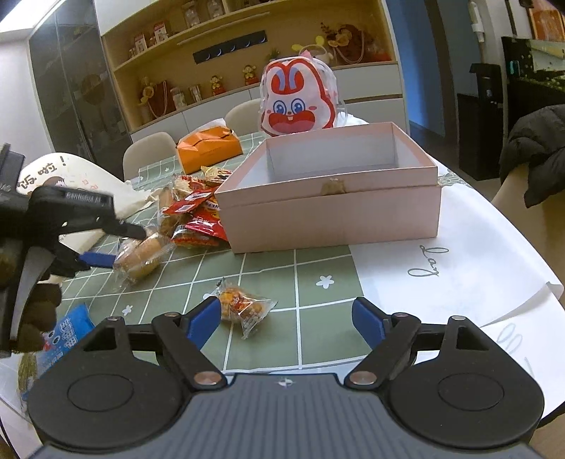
In this image, the depth of point (x=239, y=71) is roughly 140.7 cm.
In this image, the depth of point (x=390, y=252) is roughly 21.3 cm.
In this image, the depth of point (x=135, y=113) is roughly 140.9 cm.
